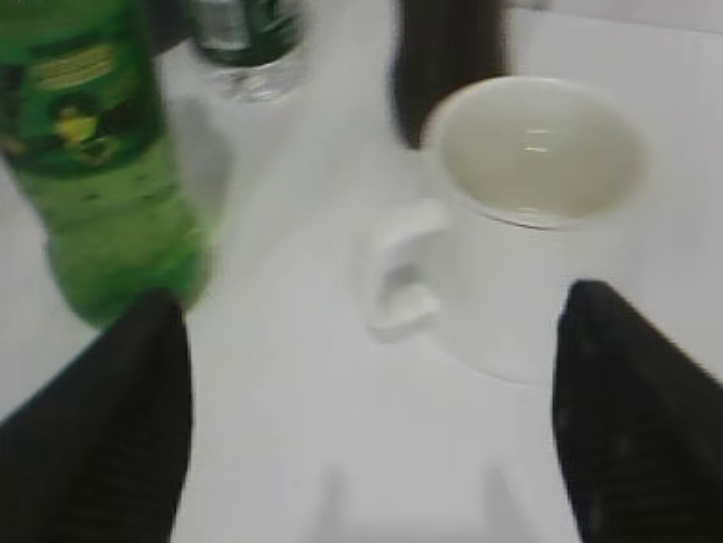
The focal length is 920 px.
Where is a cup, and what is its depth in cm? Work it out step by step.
Location: (536, 161)
Edge pixels: (442, 344), (579, 86)
Apparent span = sqrt((579 - 442)^2 + (344 - 86)^2) = 292 px
Actual span: about 11.1 cm
Distance = focal length * actual span / apparent span = 920 * 11.1 / 292 = 35.0 cm
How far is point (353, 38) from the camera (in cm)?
50.6
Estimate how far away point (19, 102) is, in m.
0.28
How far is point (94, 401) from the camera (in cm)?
9.0
